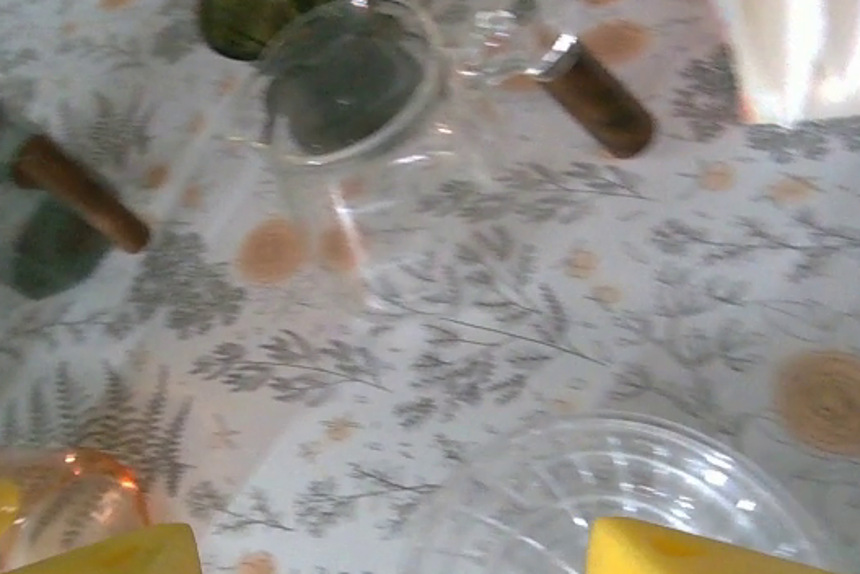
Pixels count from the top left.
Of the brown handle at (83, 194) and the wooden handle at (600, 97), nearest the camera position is the wooden handle.
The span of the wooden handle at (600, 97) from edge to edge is 2.1 cm.
